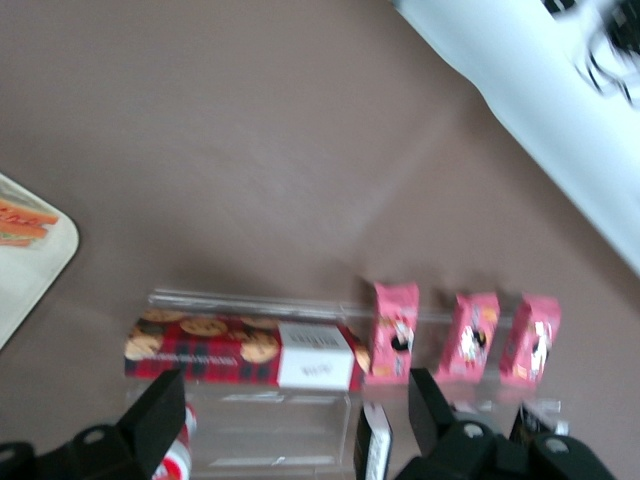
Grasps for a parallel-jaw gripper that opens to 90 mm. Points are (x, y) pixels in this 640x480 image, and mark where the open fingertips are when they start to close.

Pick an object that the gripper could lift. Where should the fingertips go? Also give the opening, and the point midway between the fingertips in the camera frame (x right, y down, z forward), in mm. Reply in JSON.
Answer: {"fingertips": [[239, 312], [254, 390]], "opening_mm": 88, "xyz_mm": [-81, 117, 404]}

